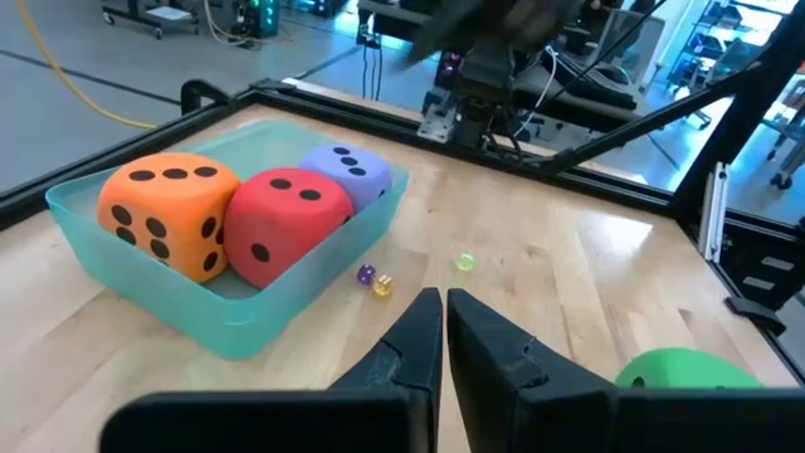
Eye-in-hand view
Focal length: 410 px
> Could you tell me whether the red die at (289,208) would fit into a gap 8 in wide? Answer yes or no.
Yes.
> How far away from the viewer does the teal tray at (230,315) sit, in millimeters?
The camera is 249 mm from the teal tray at (230,315).
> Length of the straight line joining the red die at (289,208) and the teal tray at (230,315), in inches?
I'd say 3.5 in.
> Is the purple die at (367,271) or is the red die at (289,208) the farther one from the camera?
The purple die sits farther back.
